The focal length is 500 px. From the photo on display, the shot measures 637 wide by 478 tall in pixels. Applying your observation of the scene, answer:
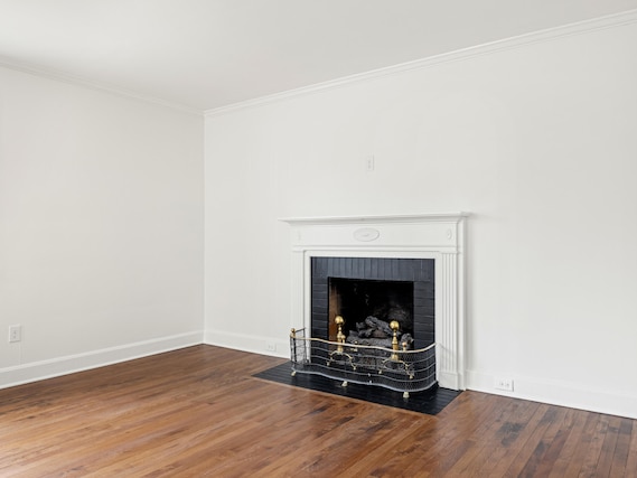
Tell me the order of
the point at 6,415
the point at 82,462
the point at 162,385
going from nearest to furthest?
the point at 82,462
the point at 6,415
the point at 162,385

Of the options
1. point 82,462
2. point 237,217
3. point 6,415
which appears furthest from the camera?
point 237,217

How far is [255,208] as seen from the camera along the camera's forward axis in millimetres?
4908

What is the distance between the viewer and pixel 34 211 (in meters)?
4.01

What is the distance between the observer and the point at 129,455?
260cm

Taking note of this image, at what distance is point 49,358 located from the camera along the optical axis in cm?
410

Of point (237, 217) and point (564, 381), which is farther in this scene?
point (237, 217)

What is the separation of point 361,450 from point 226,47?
281cm

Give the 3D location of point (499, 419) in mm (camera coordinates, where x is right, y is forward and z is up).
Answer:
(1107, 3005, -1099)

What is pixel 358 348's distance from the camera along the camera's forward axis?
4.02 metres

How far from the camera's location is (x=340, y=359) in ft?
13.5

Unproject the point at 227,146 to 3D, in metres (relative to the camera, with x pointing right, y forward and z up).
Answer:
(-0.93, 5.13, 0.95)

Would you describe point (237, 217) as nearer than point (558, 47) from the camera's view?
No

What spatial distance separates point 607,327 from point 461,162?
1.47 meters

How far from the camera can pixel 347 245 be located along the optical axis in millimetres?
4132

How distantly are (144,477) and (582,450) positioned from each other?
7.23ft

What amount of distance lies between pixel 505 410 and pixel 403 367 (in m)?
0.80

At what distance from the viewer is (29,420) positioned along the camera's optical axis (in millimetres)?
3114

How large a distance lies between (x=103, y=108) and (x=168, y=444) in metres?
3.07

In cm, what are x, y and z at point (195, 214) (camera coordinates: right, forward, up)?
(-129, 527, 26)

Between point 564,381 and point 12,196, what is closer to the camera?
point 564,381

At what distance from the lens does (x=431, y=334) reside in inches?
147

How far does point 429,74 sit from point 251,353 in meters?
2.99
